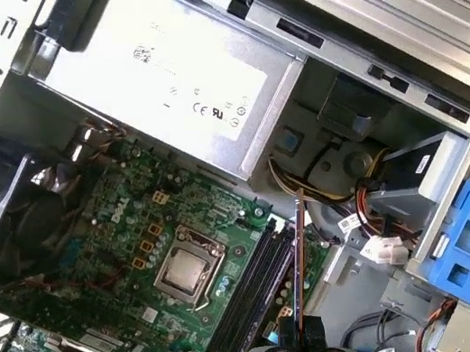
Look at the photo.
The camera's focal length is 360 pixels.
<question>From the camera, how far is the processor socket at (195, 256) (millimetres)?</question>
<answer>~343 millimeters</answer>
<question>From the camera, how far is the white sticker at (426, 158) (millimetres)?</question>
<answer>~218 millimeters</answer>
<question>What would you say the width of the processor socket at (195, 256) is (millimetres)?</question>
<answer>~49 millimeters</answer>
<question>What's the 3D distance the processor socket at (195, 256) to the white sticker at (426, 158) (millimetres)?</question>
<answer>~222 millimeters</answer>
